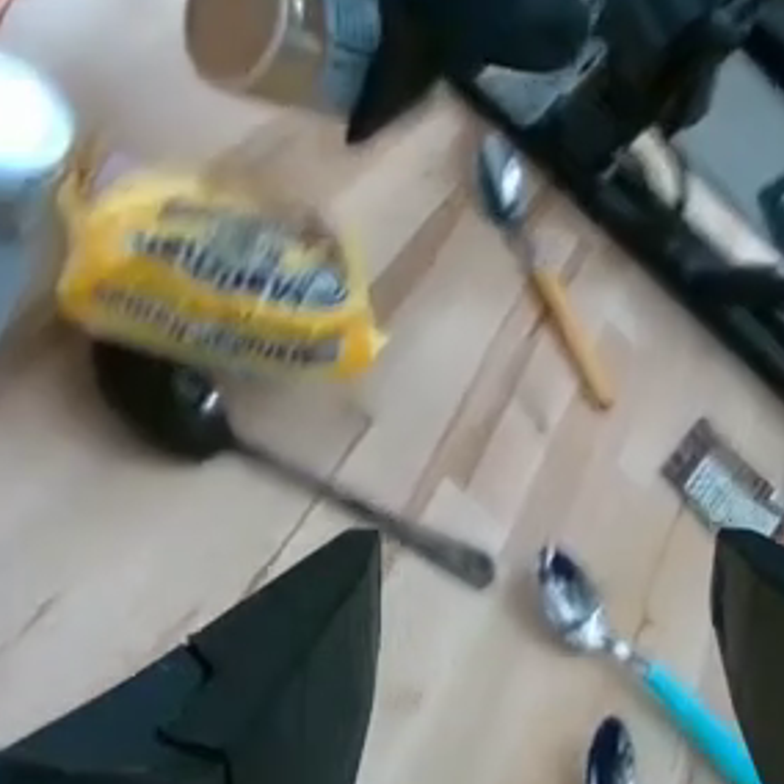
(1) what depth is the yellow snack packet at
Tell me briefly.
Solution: The yellow snack packet sits about 34.3 centimetres away.
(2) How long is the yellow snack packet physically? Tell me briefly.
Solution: close to 11.6 centimetres
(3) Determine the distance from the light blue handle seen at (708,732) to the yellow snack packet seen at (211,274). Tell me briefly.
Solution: Best guess: 31.9 centimetres.
